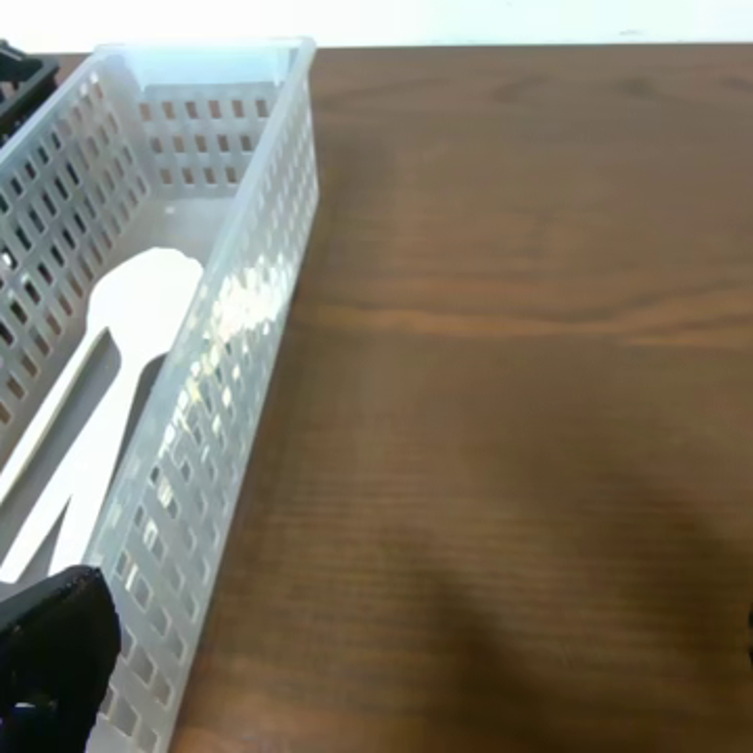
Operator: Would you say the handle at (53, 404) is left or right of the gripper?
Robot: left
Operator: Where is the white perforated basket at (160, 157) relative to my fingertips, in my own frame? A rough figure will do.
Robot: left: 0.15 meters, up: 0.02 meters, forward: 0.34 meters
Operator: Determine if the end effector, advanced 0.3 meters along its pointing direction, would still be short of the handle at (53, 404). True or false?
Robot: false
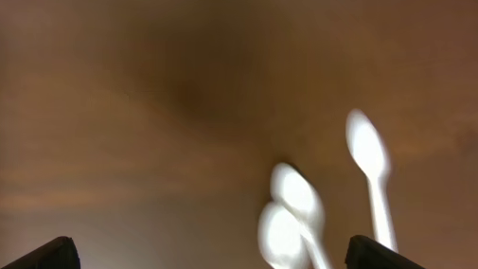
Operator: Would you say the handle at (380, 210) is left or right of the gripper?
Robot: right
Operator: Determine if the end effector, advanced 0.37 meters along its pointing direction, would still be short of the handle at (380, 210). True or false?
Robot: false
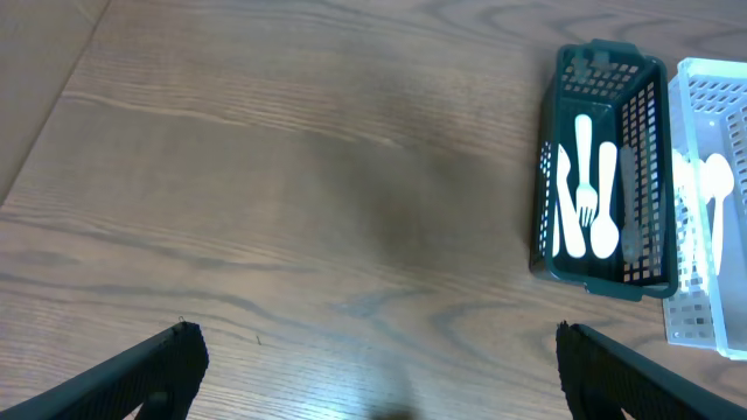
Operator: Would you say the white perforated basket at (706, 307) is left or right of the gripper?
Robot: right
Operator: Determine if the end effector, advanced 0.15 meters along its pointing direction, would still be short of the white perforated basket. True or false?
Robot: true
